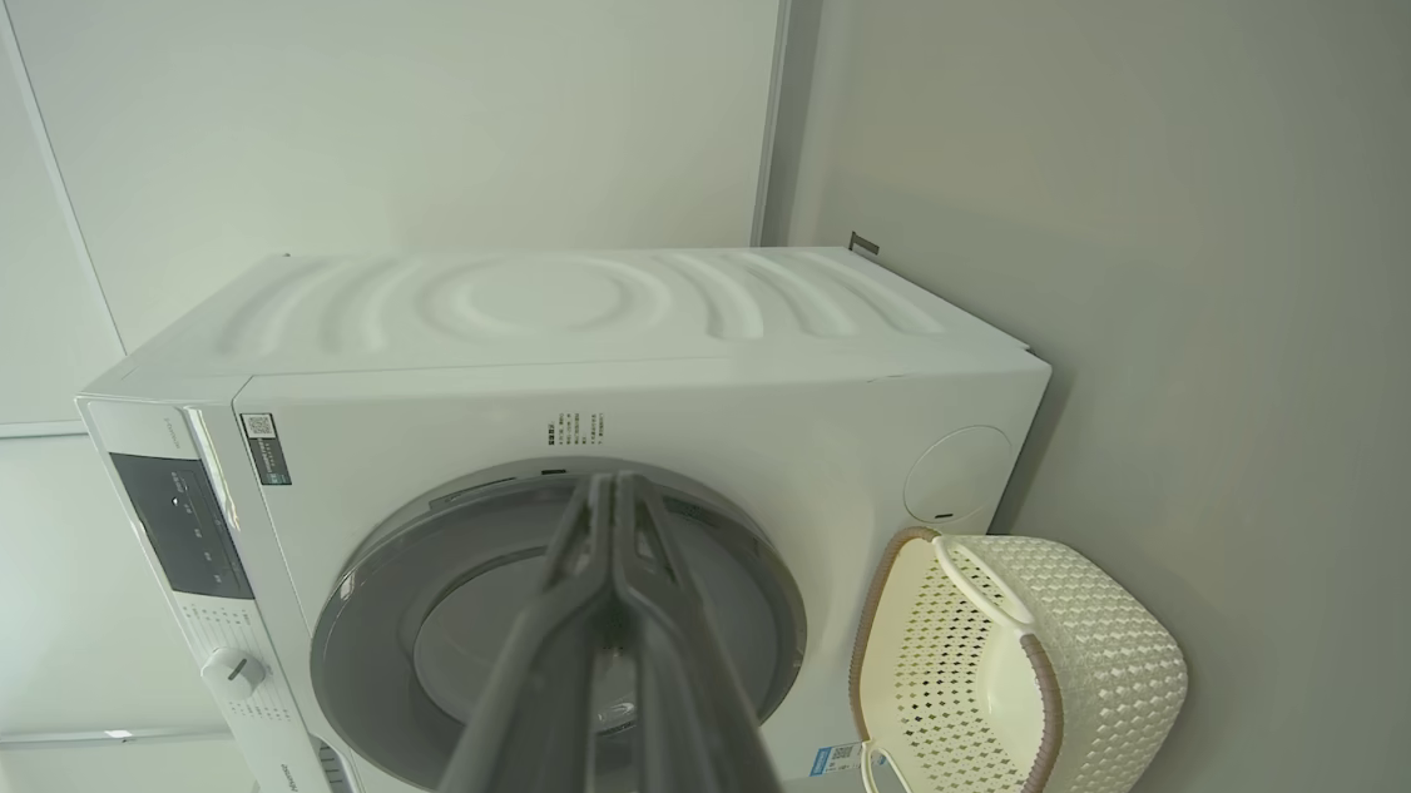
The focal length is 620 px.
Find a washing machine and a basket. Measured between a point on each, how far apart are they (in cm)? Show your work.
Washing machine: at (352, 432), depth ~ 46.0 cm
Basket: at (988, 649), depth ~ 63.6 cm
Offset in the image plane ~ 63.3 cm
Depth offset = 63.6 - 46.0 = 17.6 cm
Distance = sqrt(offset in the image plane**2 + depth offset**2) = sqrt(63.3**2 + 17.6**2) = 65.7 cm
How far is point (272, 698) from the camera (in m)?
0.59
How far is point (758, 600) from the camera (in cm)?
56.1
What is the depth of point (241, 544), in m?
0.50
